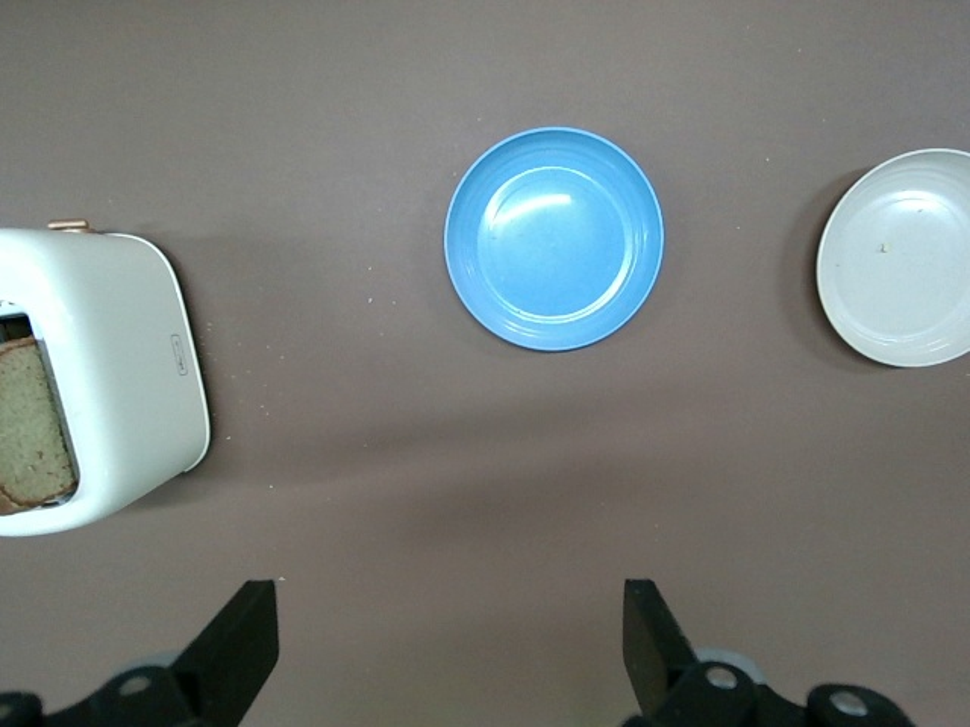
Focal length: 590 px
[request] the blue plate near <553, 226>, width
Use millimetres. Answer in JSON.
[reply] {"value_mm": 200}
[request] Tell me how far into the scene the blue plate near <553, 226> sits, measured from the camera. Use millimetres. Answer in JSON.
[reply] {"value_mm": 546}
